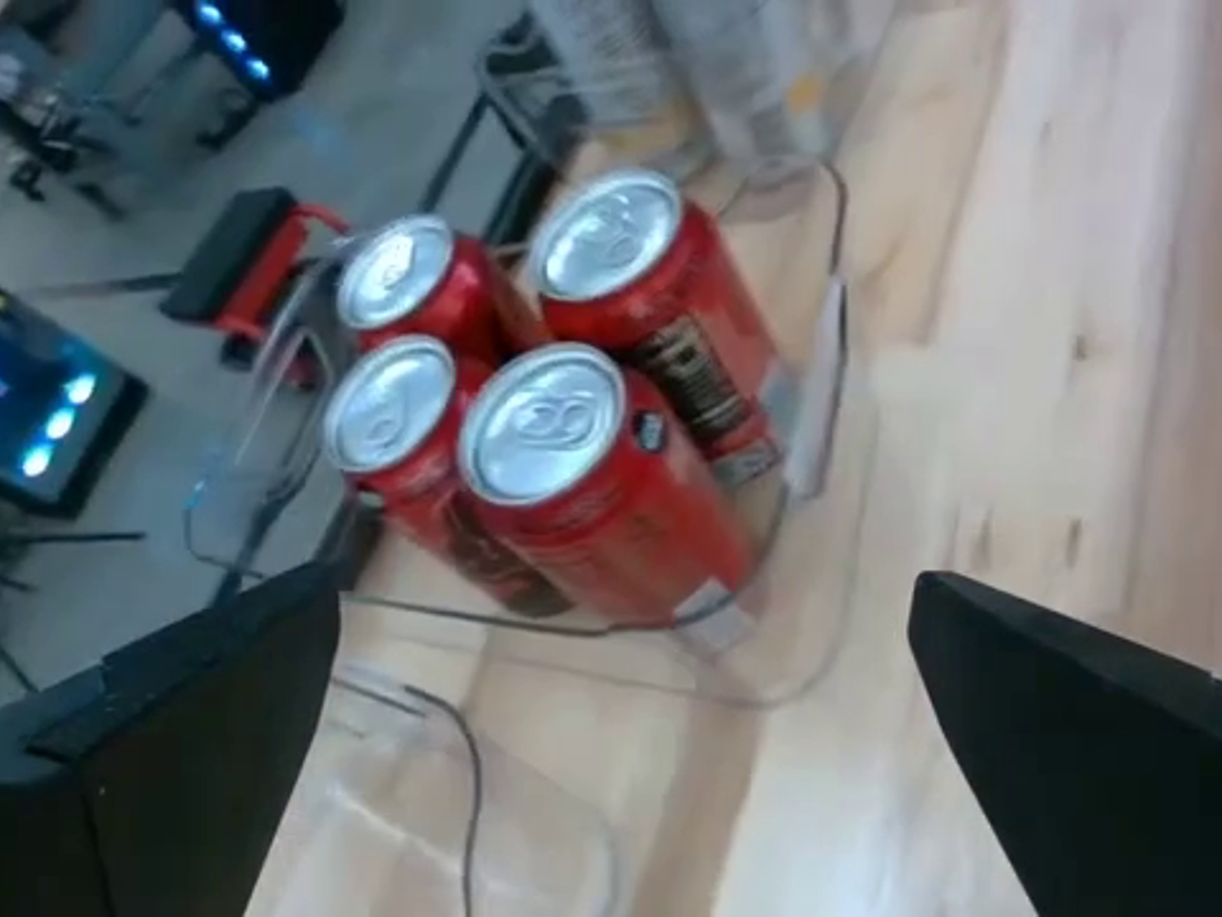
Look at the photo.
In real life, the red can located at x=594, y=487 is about 101 mm long.
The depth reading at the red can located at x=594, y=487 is 225 mm.
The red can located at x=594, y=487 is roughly 60 mm across.
